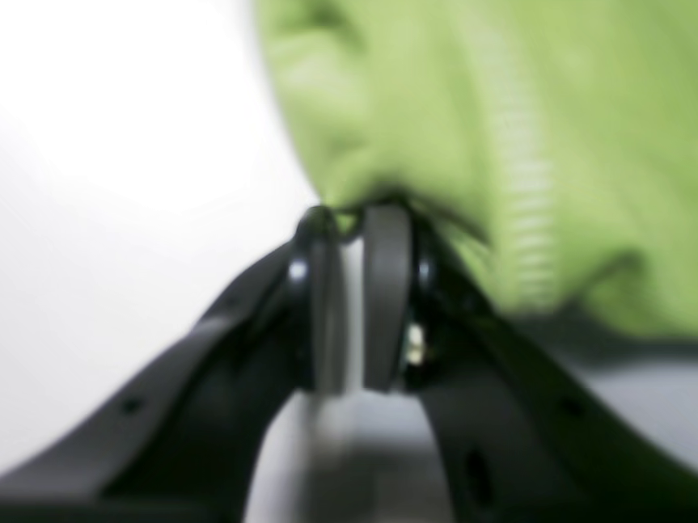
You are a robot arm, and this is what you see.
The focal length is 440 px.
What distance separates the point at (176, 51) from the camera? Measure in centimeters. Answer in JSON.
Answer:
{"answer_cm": 10.7}
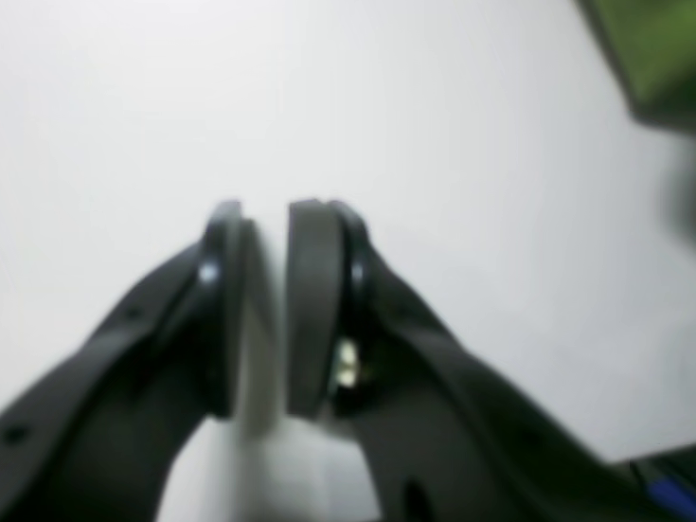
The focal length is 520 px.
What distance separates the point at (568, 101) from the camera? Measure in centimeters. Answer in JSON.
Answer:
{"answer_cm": 12.5}
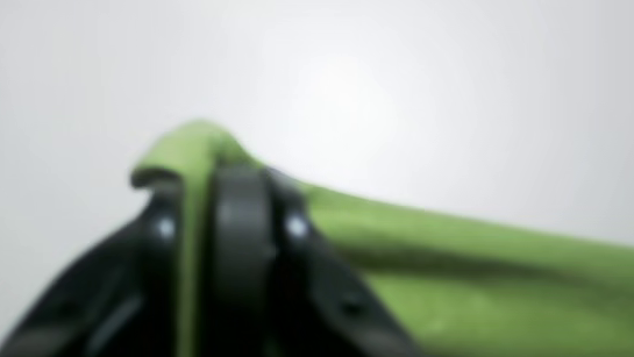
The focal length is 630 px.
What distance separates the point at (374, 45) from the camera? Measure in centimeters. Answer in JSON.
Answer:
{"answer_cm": 24.9}
